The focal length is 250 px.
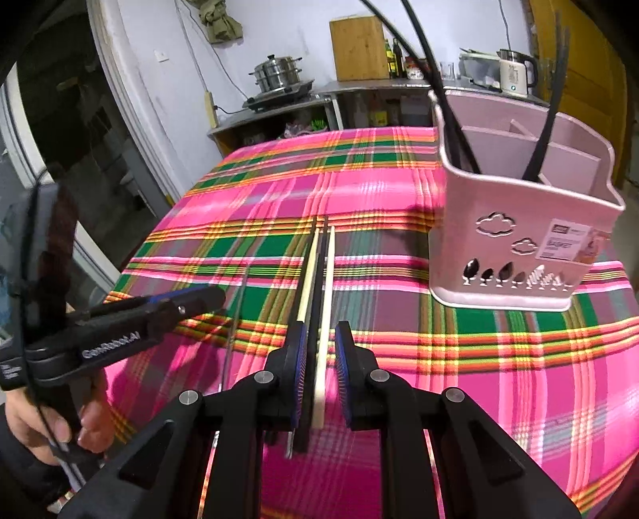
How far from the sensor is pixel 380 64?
1.006 meters

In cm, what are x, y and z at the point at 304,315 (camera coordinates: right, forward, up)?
(-1.2, 20.0, -3.9)

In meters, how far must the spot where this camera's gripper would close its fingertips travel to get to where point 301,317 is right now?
0.072

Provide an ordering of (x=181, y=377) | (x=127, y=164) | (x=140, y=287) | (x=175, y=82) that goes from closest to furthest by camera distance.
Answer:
(x=181, y=377), (x=140, y=287), (x=175, y=82), (x=127, y=164)

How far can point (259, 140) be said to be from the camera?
51.12 inches

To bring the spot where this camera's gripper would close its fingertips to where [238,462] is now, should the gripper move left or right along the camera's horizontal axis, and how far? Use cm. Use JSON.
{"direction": "left", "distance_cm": 2.0}

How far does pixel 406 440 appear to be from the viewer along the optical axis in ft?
0.162

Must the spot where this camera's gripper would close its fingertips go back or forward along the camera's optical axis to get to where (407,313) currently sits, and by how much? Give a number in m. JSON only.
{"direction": "forward", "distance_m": 0.049}

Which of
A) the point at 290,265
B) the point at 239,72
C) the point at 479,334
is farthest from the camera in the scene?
the point at 239,72

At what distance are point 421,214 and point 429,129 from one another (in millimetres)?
337

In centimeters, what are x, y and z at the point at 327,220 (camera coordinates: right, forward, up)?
(1.0, 27.8, 5.4)

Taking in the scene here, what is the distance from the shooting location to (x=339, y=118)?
1.041 meters

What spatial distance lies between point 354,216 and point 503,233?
0.174m

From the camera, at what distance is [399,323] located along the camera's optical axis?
175 mm

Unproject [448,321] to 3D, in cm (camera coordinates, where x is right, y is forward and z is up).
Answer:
(9.8, 16.4, -4.0)

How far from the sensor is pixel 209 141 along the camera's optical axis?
120.9cm

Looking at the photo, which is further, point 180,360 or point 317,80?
point 317,80

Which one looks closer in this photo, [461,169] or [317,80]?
[461,169]

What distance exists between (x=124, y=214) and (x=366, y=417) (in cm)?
367.1

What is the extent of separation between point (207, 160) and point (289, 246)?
130.6 centimetres

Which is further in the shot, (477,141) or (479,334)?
(479,334)

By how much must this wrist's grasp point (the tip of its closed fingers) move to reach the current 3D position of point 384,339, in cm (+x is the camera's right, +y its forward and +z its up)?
(4.7, 4.1, -1.5)

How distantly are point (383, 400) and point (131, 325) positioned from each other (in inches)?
4.47

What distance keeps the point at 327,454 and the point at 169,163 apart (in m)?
1.386

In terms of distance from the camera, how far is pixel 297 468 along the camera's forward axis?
0.121 metres

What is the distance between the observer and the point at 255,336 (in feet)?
0.655

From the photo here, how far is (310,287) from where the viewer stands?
218 mm
